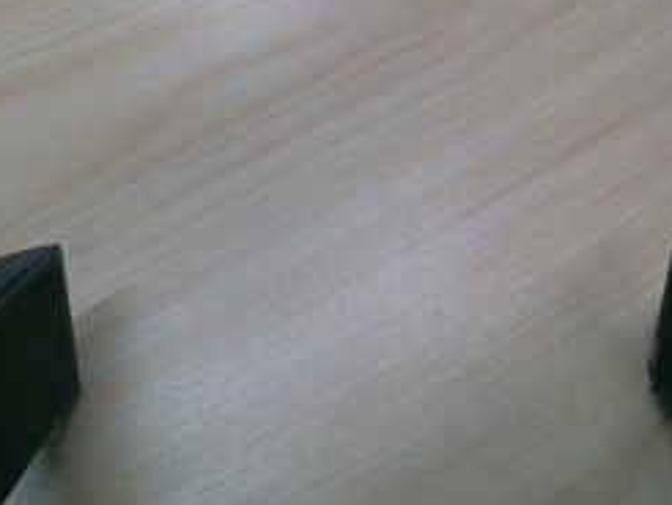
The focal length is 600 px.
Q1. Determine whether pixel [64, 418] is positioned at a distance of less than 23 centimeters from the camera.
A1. Yes

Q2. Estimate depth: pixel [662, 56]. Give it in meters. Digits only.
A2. 0.146

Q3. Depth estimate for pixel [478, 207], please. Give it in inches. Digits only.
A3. 5.0

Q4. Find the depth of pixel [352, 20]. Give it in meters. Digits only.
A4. 0.145

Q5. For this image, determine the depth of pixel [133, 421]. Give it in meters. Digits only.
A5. 0.104

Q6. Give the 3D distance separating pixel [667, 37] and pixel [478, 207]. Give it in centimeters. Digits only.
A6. 7.2

